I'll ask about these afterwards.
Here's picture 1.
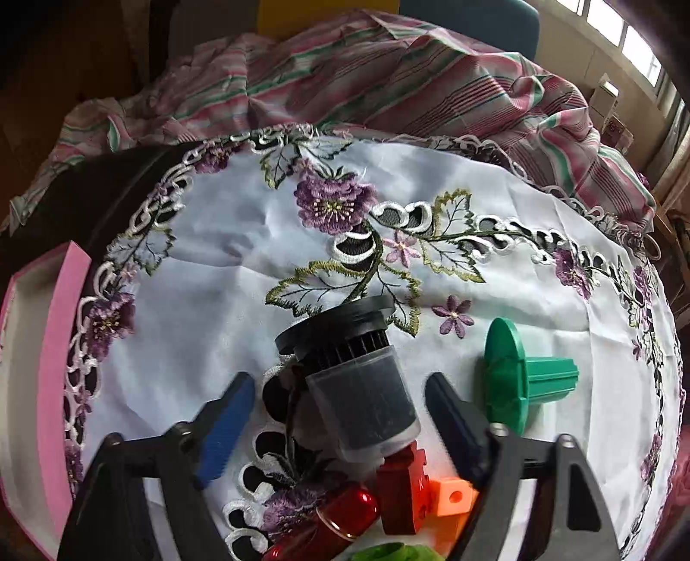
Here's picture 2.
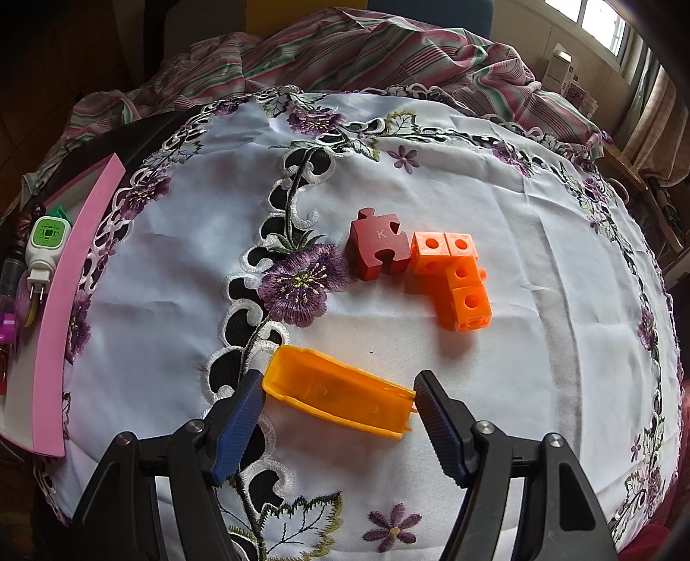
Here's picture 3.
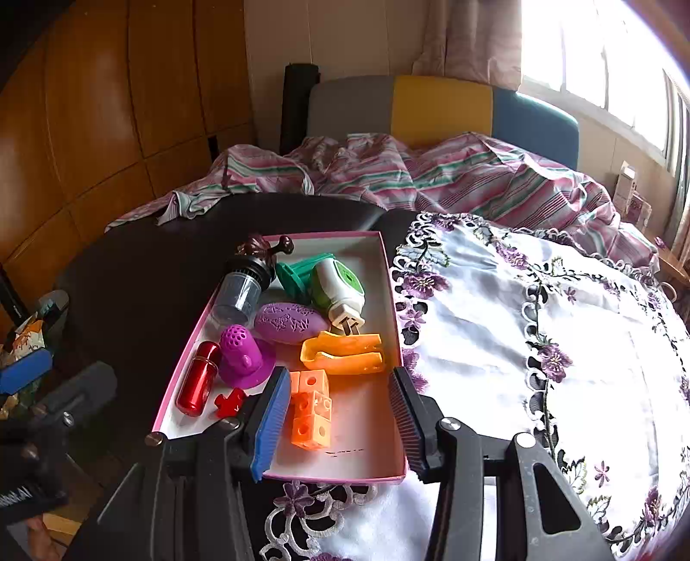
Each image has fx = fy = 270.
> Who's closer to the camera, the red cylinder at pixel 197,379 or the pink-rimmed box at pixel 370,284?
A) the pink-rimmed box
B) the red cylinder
B)
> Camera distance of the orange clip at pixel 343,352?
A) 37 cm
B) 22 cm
B)
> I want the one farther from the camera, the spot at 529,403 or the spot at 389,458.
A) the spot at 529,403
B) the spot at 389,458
A)
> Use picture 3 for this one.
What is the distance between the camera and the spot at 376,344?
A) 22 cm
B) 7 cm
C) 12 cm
A)
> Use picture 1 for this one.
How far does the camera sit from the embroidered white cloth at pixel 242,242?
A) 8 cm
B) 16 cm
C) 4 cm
B)
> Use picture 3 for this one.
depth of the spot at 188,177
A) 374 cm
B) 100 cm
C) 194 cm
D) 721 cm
B)
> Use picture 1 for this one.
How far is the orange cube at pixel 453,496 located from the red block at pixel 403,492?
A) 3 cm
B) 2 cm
A)
